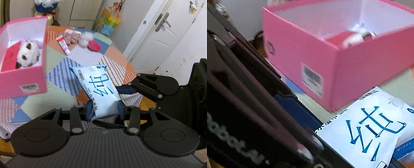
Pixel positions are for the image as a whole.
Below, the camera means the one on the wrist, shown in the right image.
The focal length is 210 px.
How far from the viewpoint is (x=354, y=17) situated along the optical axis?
1.773 feet

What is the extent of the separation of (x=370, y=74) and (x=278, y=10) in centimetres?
21.3

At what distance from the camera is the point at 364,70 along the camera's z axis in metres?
0.31

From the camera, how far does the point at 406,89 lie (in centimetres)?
37.1

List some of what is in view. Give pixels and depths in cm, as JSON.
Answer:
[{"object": "wipes pack", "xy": [366, 131], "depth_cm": 14.0}, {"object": "pink box", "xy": [366, 60], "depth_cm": 29.6}]

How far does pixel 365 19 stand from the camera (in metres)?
0.54

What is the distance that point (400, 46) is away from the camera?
1.123ft

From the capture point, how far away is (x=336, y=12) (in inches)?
19.38

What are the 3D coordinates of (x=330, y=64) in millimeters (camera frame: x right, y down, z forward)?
(25, -24, 263)

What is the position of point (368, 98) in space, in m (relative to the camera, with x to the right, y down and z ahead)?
(0.046, 0.011, 0.167)

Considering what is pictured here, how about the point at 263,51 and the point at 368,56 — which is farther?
the point at 263,51

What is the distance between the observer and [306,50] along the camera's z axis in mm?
296

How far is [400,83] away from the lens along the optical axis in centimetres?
38.5

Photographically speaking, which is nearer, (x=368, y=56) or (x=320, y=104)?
(x=368, y=56)

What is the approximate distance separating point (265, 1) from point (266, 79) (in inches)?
67.59

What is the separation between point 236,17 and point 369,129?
168.6 cm

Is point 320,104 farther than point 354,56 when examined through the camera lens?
Yes

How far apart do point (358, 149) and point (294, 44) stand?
219 mm
